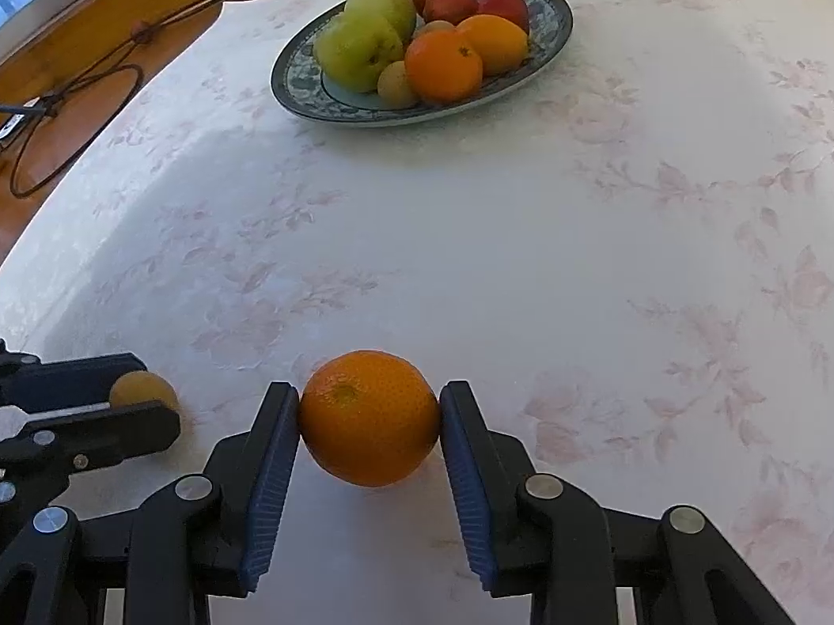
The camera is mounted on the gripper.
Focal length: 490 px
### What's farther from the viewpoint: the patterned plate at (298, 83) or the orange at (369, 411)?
The patterned plate.

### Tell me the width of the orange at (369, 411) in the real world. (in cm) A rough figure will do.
3 cm.

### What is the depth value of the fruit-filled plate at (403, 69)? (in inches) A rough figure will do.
8 in.

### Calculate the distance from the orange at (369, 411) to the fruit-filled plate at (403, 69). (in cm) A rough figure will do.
16 cm.

